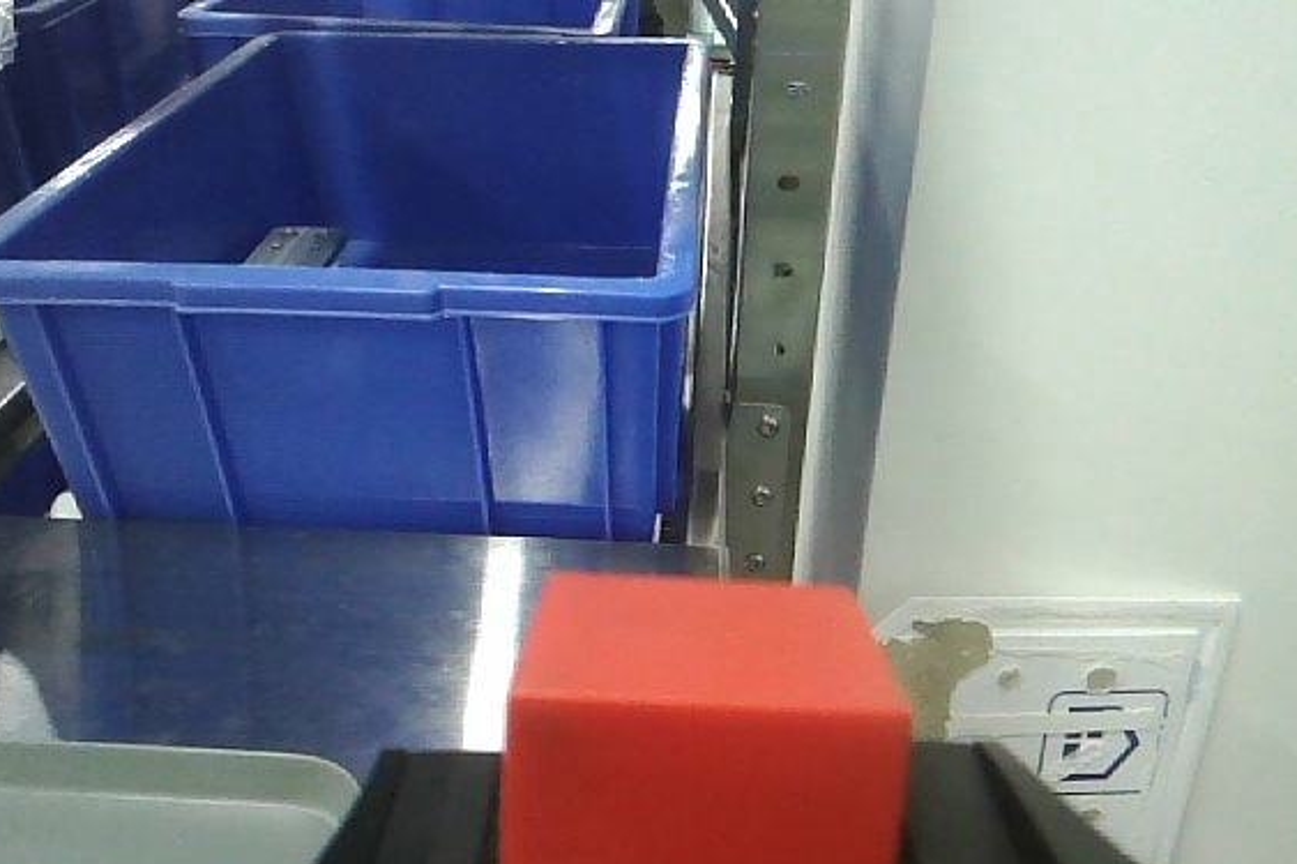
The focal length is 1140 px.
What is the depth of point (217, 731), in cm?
44.5
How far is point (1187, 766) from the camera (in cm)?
91.7
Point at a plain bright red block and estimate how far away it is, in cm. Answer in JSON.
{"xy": [706, 754], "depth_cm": 9.1}
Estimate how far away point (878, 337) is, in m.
0.753
